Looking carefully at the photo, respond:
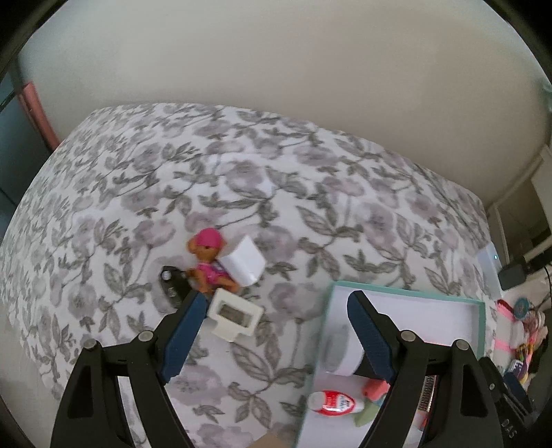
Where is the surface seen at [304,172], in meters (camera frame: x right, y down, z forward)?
(0.046, -0.102, 0.320)

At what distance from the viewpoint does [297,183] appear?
0.293 meters

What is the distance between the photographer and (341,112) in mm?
374

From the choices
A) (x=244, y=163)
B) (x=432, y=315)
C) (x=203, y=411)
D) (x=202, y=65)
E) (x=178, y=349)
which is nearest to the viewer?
(x=178, y=349)

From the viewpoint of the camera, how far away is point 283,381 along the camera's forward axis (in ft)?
0.631

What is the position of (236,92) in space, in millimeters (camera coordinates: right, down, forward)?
(-87, -326, 394)

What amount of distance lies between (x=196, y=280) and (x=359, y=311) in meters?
0.195

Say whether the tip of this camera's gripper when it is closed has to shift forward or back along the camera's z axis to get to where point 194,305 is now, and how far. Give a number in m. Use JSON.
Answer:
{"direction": "back", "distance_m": 0.037}

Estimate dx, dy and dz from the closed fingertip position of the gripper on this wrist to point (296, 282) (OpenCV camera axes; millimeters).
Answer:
(26, 18, 114)

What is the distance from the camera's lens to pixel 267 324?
0.221m

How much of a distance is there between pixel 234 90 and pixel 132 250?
0.392 meters

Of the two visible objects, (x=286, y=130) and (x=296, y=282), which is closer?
(x=296, y=282)

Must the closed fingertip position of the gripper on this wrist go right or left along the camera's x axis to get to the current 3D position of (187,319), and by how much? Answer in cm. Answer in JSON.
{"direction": "left", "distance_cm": 3.9}

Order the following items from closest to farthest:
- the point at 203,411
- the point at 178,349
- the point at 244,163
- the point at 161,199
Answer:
the point at 178,349 → the point at 203,411 → the point at 161,199 → the point at 244,163

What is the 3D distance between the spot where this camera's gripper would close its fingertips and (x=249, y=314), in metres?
0.085

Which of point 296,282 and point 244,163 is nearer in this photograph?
point 296,282

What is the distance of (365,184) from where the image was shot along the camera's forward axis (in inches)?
12.51

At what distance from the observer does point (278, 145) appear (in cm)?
34.7

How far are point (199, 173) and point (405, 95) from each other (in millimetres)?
417

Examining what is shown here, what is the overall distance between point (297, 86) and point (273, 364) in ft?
1.556

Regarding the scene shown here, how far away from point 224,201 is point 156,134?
25.4cm

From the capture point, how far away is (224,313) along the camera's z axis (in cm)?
22.2

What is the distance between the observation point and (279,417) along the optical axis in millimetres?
171

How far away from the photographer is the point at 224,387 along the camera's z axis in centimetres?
18.5

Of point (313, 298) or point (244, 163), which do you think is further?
point (244, 163)

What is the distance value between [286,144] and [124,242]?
30.7 centimetres

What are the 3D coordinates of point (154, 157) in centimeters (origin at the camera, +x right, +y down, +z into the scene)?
(-22.4, -14.7, 32.7)
